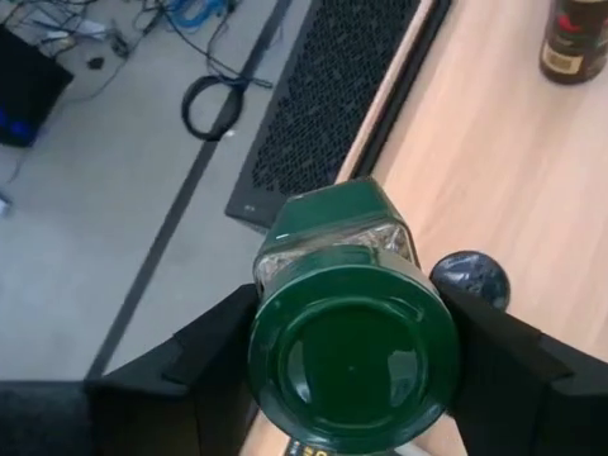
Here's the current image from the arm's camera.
Do you think the spot at pixel [559, 32] or the spot at pixel [229, 234] is closer to the camera? spot at pixel [559, 32]
What's the range from the camera to the spot at pixel [487, 185]? [meters] Just the number. 0.34
Is the spot at pixel [233, 243] nearer to the camera than the spot at pixel [32, 347], or the other way round? spot at pixel [233, 243]
What's the depth of the spot at pixel [113, 317] in this frame? [meters] Just the number. 1.60
